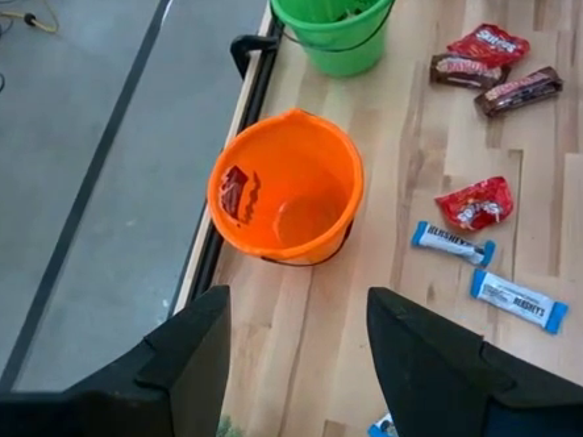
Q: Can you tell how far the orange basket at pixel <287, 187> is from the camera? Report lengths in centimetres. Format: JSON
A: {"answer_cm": 56.5}
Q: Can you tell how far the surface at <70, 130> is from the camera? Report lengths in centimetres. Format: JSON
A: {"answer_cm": 192.2}
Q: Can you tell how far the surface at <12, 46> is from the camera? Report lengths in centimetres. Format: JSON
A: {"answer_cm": 225.2}
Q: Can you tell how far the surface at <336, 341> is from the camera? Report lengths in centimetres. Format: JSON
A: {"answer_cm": 50.6}
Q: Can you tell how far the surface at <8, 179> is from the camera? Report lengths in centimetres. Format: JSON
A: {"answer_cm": 190.1}
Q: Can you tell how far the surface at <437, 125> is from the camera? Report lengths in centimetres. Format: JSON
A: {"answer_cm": 58.1}
